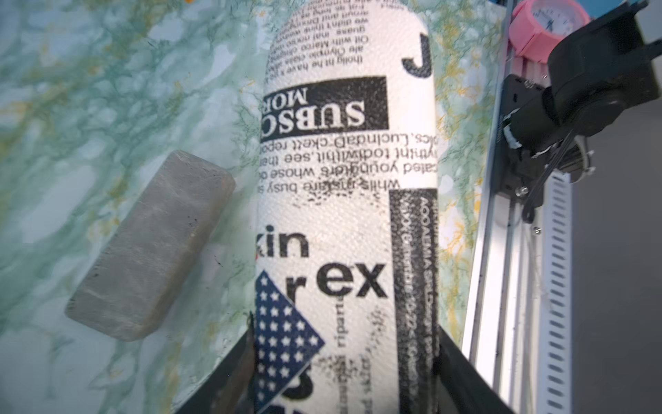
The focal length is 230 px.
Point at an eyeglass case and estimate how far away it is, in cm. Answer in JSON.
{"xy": [344, 161], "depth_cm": 6.9}
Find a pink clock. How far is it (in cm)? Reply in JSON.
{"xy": [544, 25], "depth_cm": 39.7}
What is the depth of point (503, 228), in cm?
31.2
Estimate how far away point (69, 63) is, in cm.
29.2
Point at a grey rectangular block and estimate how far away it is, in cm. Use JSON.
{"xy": [150, 247], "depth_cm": 21.7}
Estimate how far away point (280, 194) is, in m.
0.07
